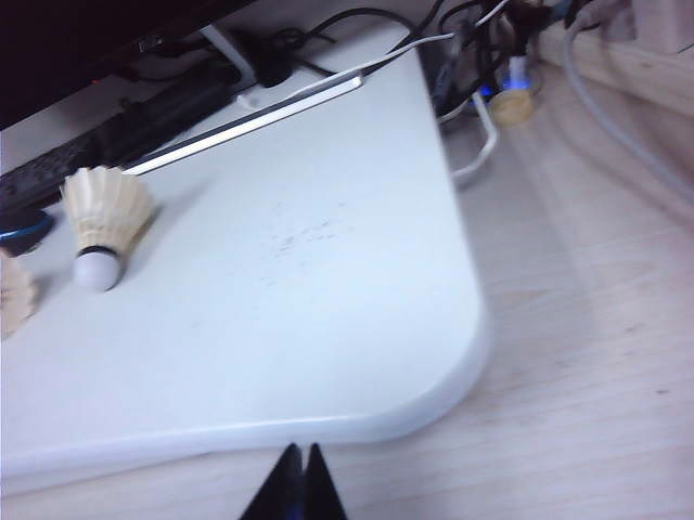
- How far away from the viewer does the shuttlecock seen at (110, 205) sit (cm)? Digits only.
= 34.2
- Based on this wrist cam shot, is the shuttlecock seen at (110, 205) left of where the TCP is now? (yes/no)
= yes
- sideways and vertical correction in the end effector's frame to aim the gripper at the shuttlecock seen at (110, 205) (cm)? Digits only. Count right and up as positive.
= -16.4, -6.6
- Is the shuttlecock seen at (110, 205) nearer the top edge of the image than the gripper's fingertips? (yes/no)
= yes
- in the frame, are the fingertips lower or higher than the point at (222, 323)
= lower
